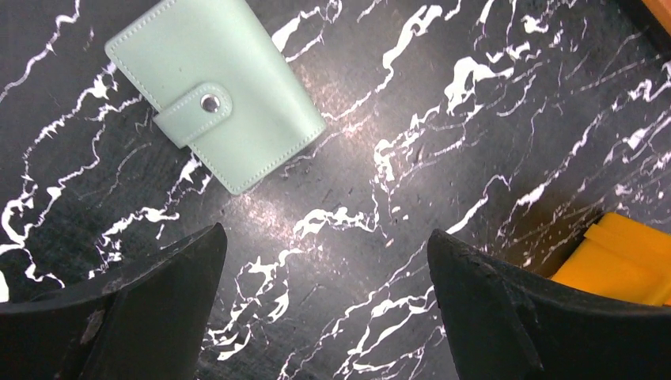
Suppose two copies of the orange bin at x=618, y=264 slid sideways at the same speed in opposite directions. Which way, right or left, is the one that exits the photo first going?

Right.

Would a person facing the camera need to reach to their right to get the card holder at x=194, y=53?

Yes.

